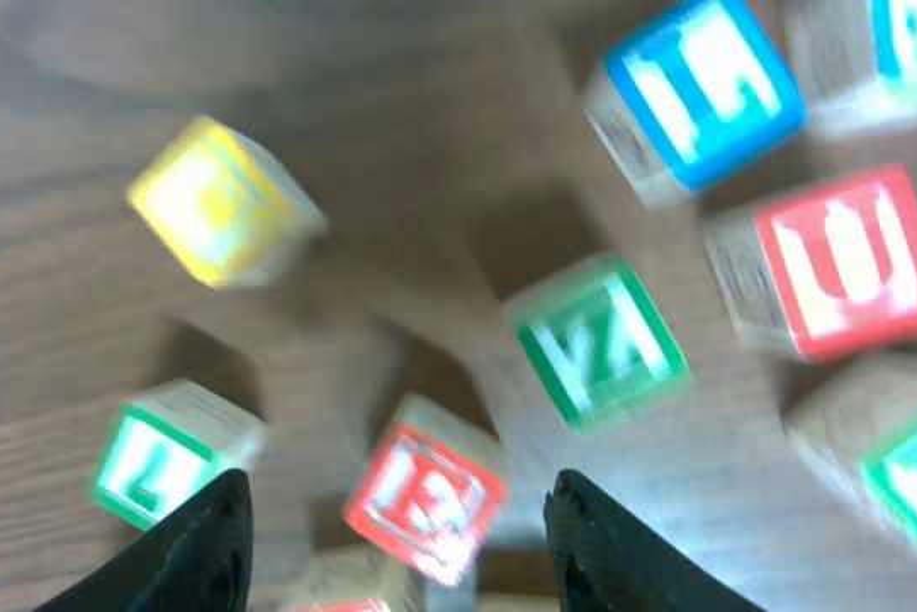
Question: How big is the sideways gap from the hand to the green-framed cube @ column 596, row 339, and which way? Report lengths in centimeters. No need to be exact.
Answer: 5 cm right.

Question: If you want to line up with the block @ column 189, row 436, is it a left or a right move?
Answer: Left.

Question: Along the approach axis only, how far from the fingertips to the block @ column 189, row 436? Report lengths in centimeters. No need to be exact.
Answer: Approx. 4 cm.

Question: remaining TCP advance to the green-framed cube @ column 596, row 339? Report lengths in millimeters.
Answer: Approx. 37 mm.

